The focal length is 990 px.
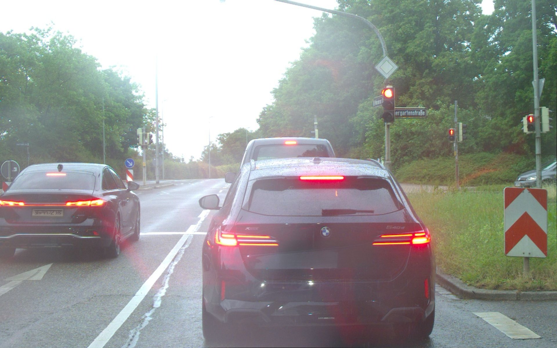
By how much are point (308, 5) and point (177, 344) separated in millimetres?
16172

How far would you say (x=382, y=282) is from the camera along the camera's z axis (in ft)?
24.1

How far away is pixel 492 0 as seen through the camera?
63.4 m

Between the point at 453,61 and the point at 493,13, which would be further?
the point at 493,13

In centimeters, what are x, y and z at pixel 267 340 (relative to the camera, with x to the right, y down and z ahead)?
(-6, 124, 729)

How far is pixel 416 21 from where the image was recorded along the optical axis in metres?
62.7

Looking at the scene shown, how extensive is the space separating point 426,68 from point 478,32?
406 centimetres

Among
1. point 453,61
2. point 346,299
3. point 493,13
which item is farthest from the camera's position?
point 493,13

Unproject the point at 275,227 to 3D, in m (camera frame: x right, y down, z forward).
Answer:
(-0.01, 0.42, 7.33)

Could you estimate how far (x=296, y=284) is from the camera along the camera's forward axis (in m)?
7.31

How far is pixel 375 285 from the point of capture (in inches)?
287

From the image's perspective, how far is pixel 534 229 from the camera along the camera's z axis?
35.3ft

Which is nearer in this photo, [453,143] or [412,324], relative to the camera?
[412,324]

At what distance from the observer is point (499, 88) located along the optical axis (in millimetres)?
53177

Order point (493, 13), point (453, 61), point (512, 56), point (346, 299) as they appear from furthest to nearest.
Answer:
point (493, 13) > point (453, 61) > point (512, 56) > point (346, 299)

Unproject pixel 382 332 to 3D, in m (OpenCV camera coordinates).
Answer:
(0.78, 1.19, 7.31)

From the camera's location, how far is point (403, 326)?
23.8 ft

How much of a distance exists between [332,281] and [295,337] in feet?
1.59

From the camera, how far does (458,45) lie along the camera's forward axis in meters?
66.1

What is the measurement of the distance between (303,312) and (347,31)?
63.1 meters

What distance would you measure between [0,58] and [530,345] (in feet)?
233

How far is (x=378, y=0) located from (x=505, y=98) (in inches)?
695

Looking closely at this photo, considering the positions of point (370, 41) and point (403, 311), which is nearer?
point (403, 311)
